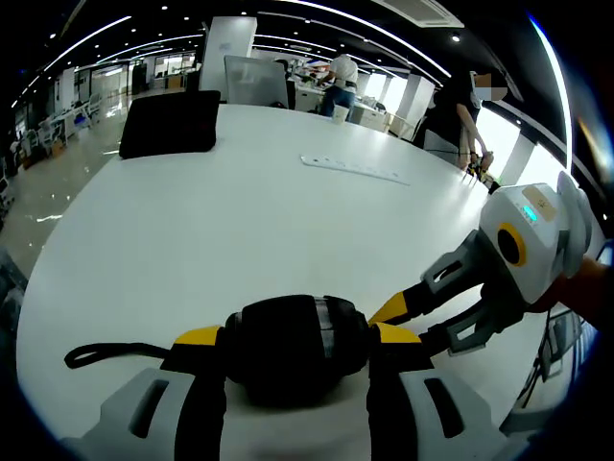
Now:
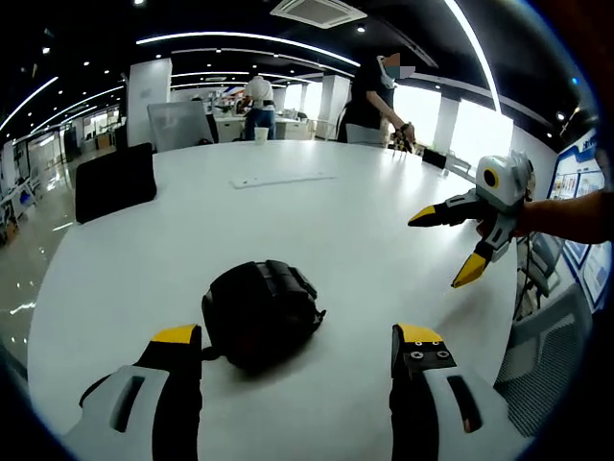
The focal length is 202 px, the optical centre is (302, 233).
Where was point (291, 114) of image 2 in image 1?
[370, 102]
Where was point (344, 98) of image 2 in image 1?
[426, 102]
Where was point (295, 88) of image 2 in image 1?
[378, 78]
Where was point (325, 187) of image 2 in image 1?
[395, 191]
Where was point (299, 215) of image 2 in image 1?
[363, 215]
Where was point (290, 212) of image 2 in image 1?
[353, 208]
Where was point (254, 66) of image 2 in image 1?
[342, 45]
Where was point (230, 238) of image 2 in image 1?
[282, 219]
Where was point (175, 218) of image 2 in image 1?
[227, 177]
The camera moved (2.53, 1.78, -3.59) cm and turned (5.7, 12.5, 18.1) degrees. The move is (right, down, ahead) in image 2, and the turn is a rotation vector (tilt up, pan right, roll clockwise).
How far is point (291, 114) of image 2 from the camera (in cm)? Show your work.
Same point in image 1: (370, 102)
Lens distortion: too large to triangulate
Depth ≈ 443.3 cm
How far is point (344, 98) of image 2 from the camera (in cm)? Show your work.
Same point in image 1: (426, 102)
Lens distortion: too large to triangulate
Depth ≈ 514.7 cm
